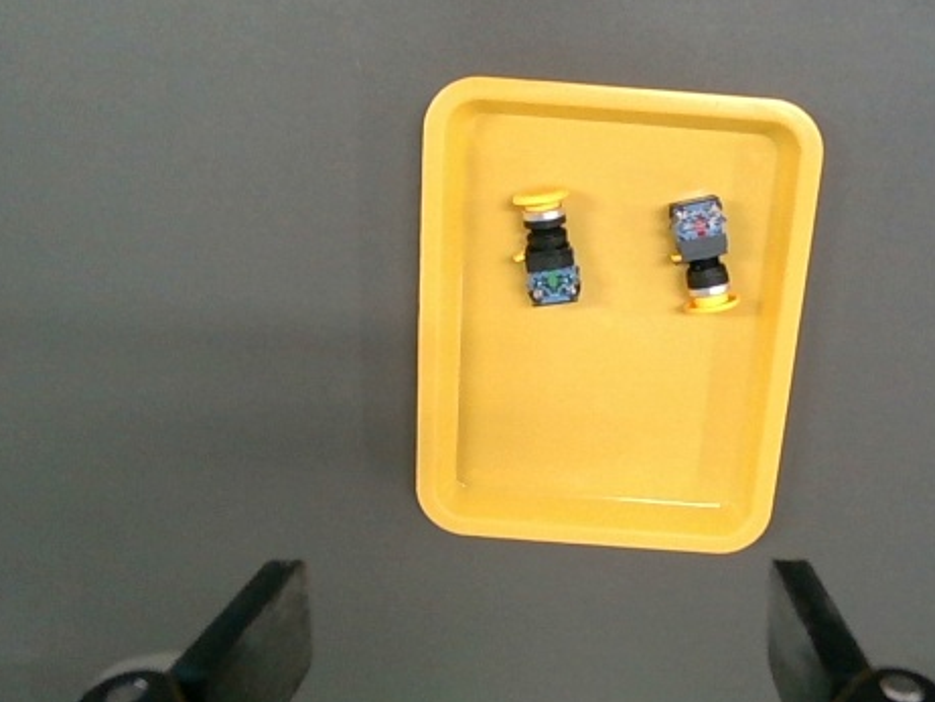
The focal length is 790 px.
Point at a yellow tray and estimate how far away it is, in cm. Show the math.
Position in the image: (613, 418)
Opposite edges: (594, 541), (626, 90)
Span in the image = sqrt((626 - 594)^2 + (541 - 90)^2) = 452 px
Actual span: about 33.3 cm
Depth = focal length * actual span / span in the image = 790 * 33.3 / 452 = 58.2 cm
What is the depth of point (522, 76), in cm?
53.8
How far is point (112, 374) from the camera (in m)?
0.600
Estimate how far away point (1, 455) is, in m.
0.619
